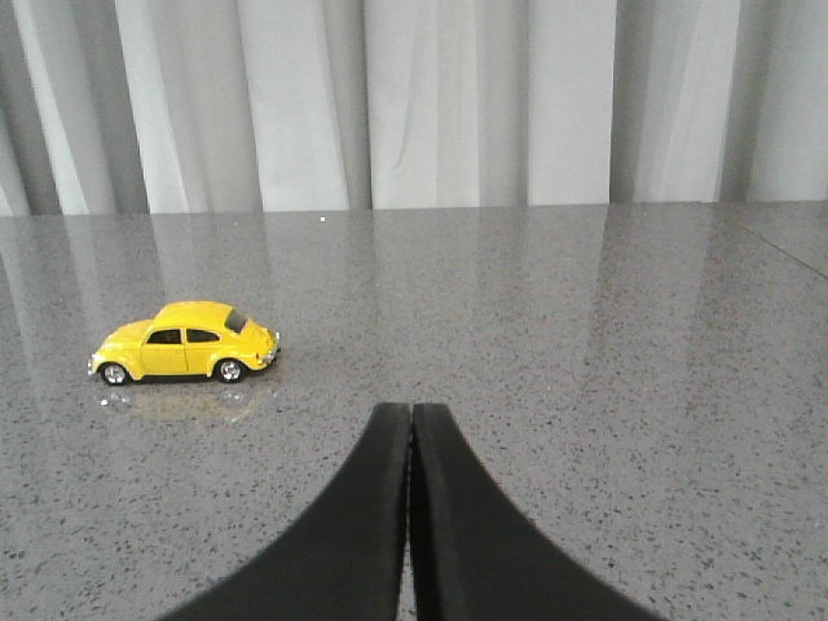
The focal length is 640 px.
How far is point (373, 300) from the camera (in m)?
0.505
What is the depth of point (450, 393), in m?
0.373
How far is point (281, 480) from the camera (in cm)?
30.4
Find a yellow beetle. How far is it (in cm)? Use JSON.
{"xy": [208, 339], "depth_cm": 38.5}
